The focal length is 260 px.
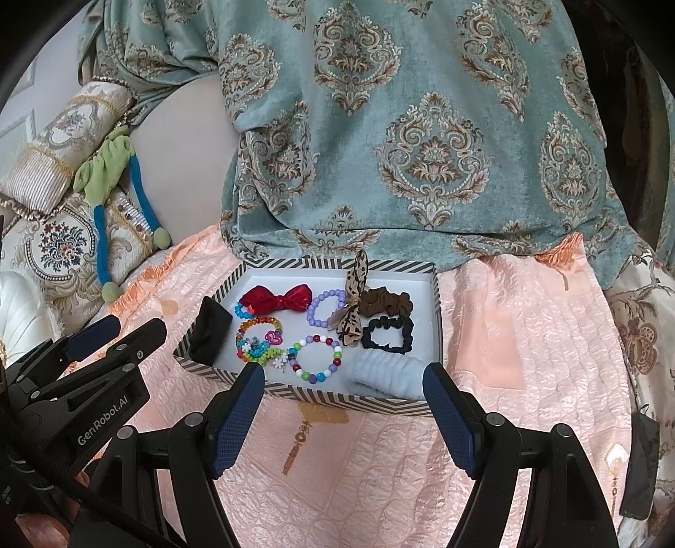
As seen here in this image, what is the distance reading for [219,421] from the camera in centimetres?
7.2

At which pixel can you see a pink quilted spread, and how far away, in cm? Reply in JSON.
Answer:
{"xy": [528, 338], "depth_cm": 27.9}

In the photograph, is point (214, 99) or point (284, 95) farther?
point (214, 99)

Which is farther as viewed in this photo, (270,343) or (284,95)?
(284,95)

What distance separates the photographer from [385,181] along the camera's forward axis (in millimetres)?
441

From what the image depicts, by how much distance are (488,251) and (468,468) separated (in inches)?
15.86

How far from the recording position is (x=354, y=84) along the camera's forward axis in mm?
368

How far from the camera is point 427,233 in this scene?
453 mm

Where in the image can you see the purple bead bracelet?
(325, 309)

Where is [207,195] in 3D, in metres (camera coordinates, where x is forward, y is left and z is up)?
(0.622, 0.373, 0.294)

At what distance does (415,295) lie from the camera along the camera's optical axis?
369 mm

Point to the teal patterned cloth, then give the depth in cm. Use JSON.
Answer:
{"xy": [422, 148], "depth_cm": 40.0}

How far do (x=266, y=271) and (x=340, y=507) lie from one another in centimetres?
38.6

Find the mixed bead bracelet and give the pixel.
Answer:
(317, 359)

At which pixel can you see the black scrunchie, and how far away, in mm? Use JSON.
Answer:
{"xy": [388, 332], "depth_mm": 325}

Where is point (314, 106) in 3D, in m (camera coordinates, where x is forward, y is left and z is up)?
(0.398, 0.048, 0.372)

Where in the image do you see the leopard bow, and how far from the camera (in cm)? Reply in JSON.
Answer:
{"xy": [352, 311], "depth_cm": 33.7}

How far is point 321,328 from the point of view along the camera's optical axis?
34.8cm

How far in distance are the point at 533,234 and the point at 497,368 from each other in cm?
31.0

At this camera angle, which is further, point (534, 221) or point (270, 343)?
point (534, 221)

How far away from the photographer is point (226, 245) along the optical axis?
572mm

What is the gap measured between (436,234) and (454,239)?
0.04 metres

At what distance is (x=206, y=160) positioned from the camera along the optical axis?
55.7cm
